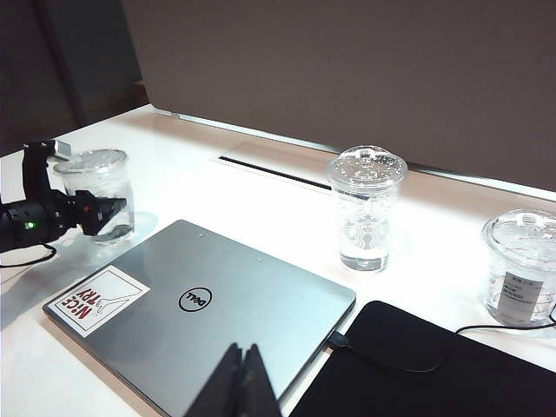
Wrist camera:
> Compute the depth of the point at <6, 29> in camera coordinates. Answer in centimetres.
165.1 centimetres
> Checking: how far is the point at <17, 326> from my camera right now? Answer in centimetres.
49.5 centimetres
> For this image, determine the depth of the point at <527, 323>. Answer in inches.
16.5 inches
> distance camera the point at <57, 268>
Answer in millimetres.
592 millimetres
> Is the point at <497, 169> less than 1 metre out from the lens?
yes
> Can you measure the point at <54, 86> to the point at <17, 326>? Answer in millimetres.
1704 millimetres
